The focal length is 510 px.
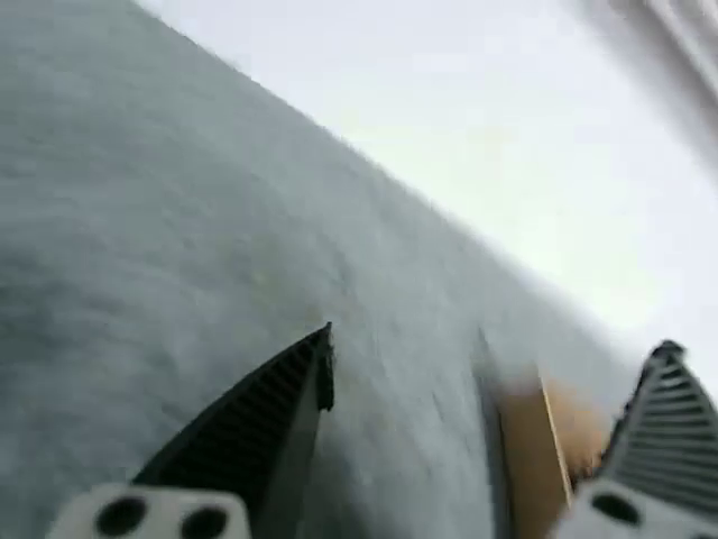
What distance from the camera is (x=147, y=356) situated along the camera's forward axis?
0.695ft

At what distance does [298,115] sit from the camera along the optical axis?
43.1 centimetres

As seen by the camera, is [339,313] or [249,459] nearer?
[249,459]

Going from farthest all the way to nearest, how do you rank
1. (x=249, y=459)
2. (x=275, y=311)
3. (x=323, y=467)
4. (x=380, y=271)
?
(x=380, y=271)
(x=275, y=311)
(x=323, y=467)
(x=249, y=459)

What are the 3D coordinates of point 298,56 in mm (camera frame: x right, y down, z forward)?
(-49, -170, 406)

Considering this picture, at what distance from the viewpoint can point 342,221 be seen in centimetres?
37.8

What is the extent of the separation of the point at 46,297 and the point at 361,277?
7.76 inches

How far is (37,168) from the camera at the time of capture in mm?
230

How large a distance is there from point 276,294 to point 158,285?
6.8cm

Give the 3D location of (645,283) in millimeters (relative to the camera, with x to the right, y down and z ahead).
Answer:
(344, 17, 613)

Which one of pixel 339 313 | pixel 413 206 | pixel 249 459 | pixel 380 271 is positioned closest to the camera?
pixel 249 459

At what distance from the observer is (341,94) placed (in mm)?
430

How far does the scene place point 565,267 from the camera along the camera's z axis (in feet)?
1.929

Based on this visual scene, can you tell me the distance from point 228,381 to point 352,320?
0.344 feet

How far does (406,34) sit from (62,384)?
1.131ft

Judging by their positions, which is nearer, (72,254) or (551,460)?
(72,254)

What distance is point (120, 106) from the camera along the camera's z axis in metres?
0.292

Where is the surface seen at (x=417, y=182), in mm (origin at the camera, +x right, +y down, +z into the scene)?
(56, -85, 494)

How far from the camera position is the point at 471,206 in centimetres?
51.9

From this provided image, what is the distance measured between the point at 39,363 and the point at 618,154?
501mm

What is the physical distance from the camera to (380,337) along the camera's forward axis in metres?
0.328

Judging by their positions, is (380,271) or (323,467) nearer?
(323,467)

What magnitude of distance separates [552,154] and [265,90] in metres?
0.274
